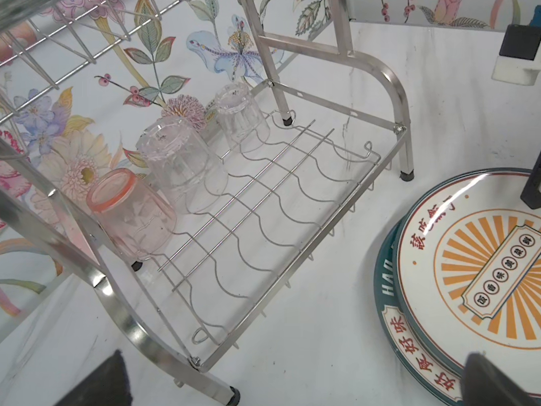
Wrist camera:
Operator: If you stood in front of the camera, facing it, which way, left or right, would you turn your head to look straight at the pink translucent tumbler?
Robot: Right.
Operator: If you push the pink translucent tumbler sideways from its left side, as seen from the camera, does it move away from the gripper or toward the gripper?
Robot: Toward the gripper.
